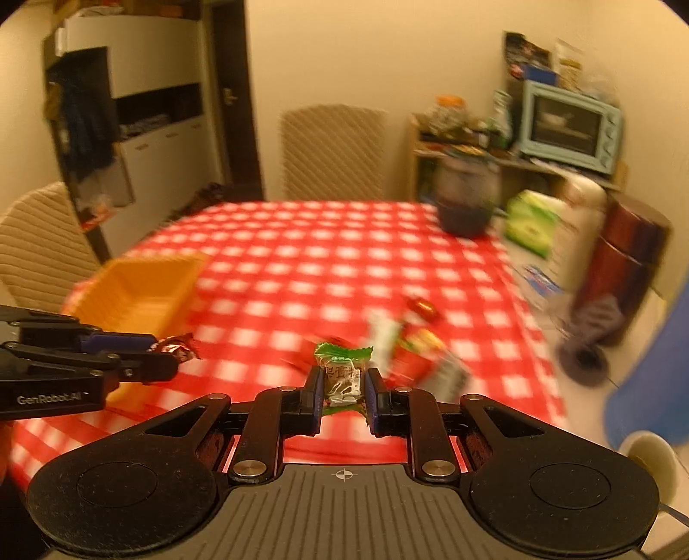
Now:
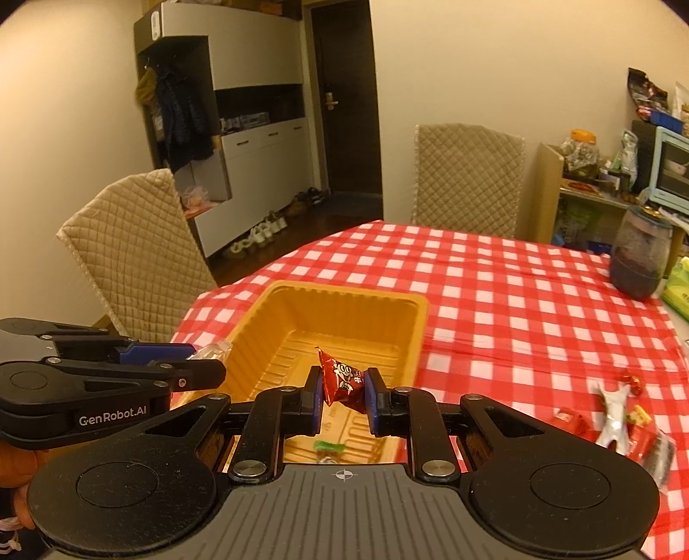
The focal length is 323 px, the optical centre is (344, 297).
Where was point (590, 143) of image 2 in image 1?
[456, 106]
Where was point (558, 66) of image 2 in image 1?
[427, 38]
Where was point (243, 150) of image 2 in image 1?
[143, 153]
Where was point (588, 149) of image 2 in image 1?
[453, 112]
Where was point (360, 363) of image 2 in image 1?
[164, 314]
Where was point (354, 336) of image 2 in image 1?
[165, 294]
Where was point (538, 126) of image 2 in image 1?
[405, 97]
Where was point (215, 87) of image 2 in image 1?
[116, 95]
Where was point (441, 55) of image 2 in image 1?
[309, 43]
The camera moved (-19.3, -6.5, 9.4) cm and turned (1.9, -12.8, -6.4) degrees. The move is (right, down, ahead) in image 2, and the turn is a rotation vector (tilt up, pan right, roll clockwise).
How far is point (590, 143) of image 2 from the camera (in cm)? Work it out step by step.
Match in image 1: (456, 106)
Lens distortion: too large to triangulate
Depth ≈ 85.7 cm
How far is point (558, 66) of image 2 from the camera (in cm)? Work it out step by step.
Match in image 1: (427, 38)
Lens distortion: too large to triangulate
Depth ≈ 84.4 cm
